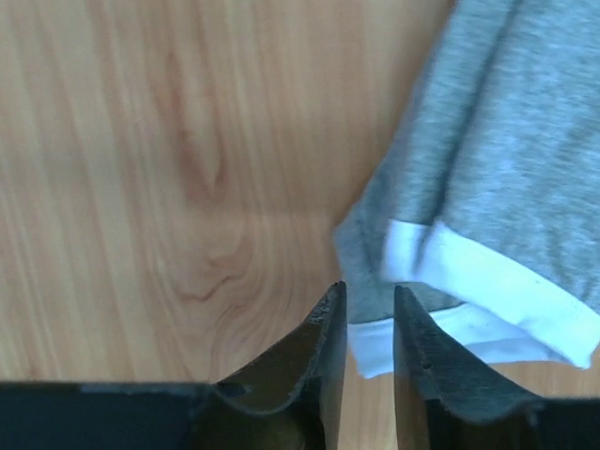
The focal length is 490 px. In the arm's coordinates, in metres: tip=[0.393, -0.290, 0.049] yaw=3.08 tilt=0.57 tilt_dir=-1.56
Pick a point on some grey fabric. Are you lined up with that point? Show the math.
Grey fabric: pixel (592, 64)
Where the gripper would land: (371, 278)
Error right in the image ≈ 0.061 m
Error up in the image ≈ 0.068 m
Image right, in the arm's axes = (cos(yaw), sin(yaw)) = (cos(3.08), sin(3.08)) = (-0.998, 0.062)
Image up, in the arm's axes = (-sin(yaw), cos(yaw)) = (-0.062, -0.998)
Move = error right * image right + error up * image up = 0.061 * (-0.998, 0.062) + 0.068 * (-0.062, -0.998) = (-0.065, -0.064) m
Goal = tip + move = (0.393, -0.290) + (-0.065, -0.064) = (0.328, -0.354) m
Distance to move = sqrt((-0.065)^2 + (-0.064)^2) = 0.091 m
Lined up (within 0.02 m)? 0.091 >= 0.02, so no
